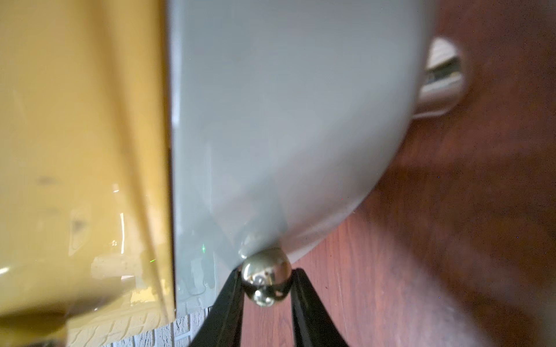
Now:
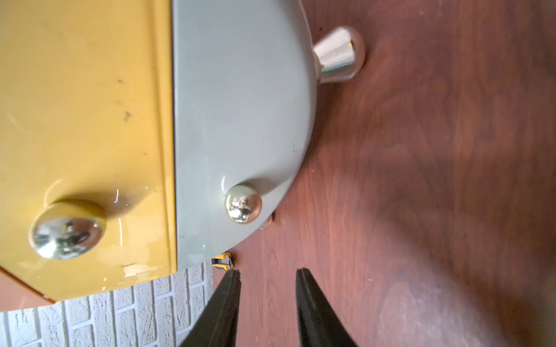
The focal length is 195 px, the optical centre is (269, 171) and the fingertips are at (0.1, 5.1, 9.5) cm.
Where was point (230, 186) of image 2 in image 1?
[251, 253]
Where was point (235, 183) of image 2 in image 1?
[258, 249]
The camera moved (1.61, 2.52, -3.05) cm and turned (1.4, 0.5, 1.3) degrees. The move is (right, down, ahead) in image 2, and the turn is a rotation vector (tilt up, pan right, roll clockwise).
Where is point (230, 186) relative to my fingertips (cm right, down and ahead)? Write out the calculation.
Match in image 1: (251, 253)
Lens distortion: small
Corrected for the turn = (251, 253) rotated by (-1.4, -0.5, -1.3) degrees = (251, 259)
Disparity in y = 259 - 186 = 73 px
Pixels from centre = 259 - 171 = 88 px
Depth = (focal length * move down - pixels from centre * move ahead) / disparity = (195 * 2.52 - 88 * (-3.05)) / 73 = (491.4 - (-268.4)) / 73 = 759.8 / 73 = 10.4 cm
Right of the camera = (x - centre x) * depth / focal length = (230 - 269) * 10.4 / 195 = -2.1 cm
Down from the camera = (y - centre y) * depth / focal length = (186 - 171) * 10.4 / 195 = 0.8 cm
From the fingertips = (right, down, depth) - fingertips = (-2.1, 0.8, 10.4) - (0.1, 5.1, 9.5) = (-2.2, -4.3, 0.9) cm
Would closing now pinch that exact spot? no
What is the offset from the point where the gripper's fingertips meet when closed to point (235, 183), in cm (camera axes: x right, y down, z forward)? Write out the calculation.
Match in image 1: (258, 249)
Lens distortion: small
Corrected for the turn = (258, 249) rotated by (-1.4, -0.5, -1.3) degrees = (258, 255)
Disparity in y = 255 - 183 = 72 px
Pixels from centre = 255 - 171 = 84 px
Depth = (focal length * move down - pixels from centre * move ahead) / disparity = (195 * 2.52 - 84 * (-3.05)) / 72 = (491.4 - (-256.2)) / 72 = 747.6 / 72 = 10.4 cm
Right of the camera = (x - centre x) * depth / focal length = (235 - 269) * 10.4 / 195 = -1.8 cm
Down from the camera = (y - centre y) * depth / focal length = (183 - 171) * 10.4 / 195 = 0.6 cm
From the fingertips = (right, down, depth) - fingertips = (-1.8, 0.6, 10.4) - (0.1, 5.1, 9.5) = (-1.9, -4.5, 0.9) cm
Would closing now pinch that exact spot? no
